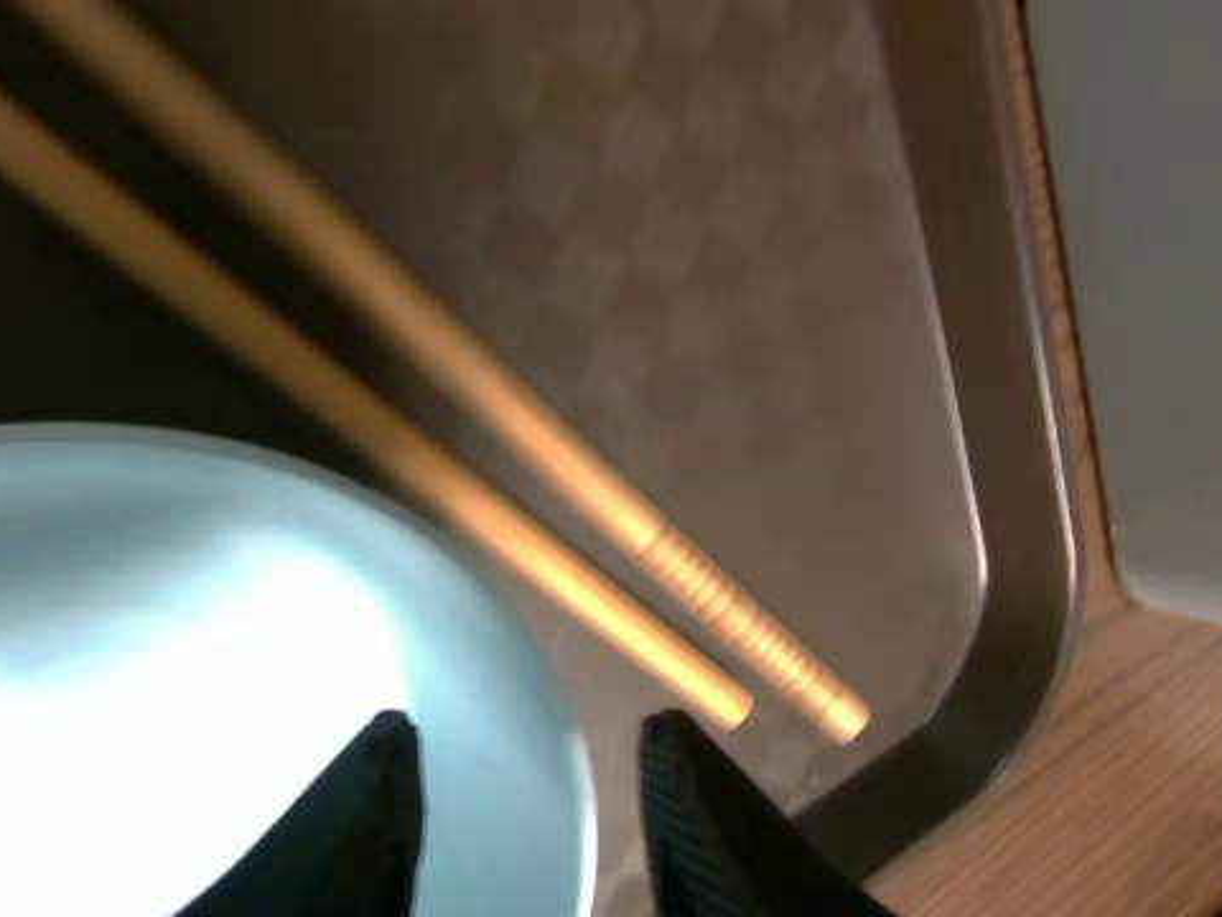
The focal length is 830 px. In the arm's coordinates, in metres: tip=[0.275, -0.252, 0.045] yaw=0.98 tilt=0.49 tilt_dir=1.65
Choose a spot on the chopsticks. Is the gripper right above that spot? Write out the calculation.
Chopsticks: at (467, 505)
Spot straight below the gripper: (417, 630)
Error right in the picture ≈ 0.011 m
Error up in the picture ≈ 0.018 m
Picture right, in the arm's axes = (cos(yaw), sin(yaw)) = (cos(0.98), sin(0.98)) = (0.557, 0.830)
Picture up, in the arm's axes = (-sin(yaw), cos(yaw)) = (-0.830, 0.557)
Move = error right × picture right + error up × picture up = 0.011 × (0.557, 0.830) + 0.018 × (-0.830, 0.557) = (-0.009, 0.019) m
Target = tip + move = (0.275, -0.252) + (-0.009, 0.019) = (0.266, -0.233) m
Length of the move = √((-0.009)² + 0.019²) = 0.021 m
Lined up (within 0.02 m)? 0.021 ≥ 0.02, so no
